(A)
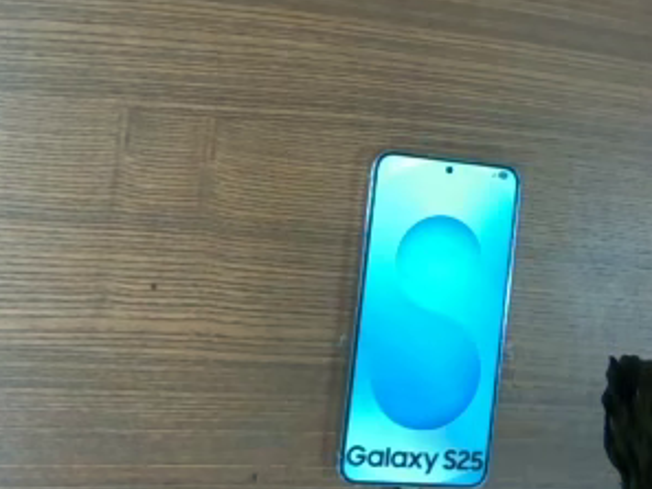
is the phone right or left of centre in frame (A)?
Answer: right
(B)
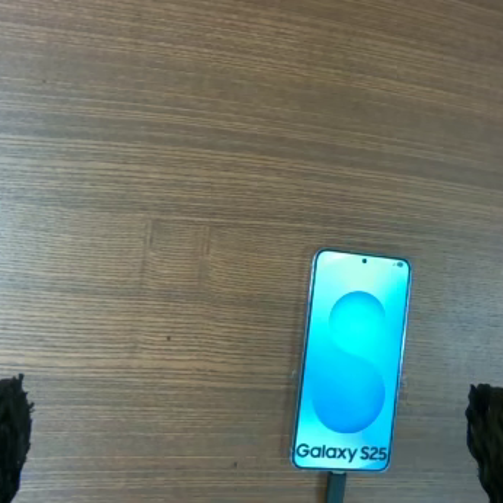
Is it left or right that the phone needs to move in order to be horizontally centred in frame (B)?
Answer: left
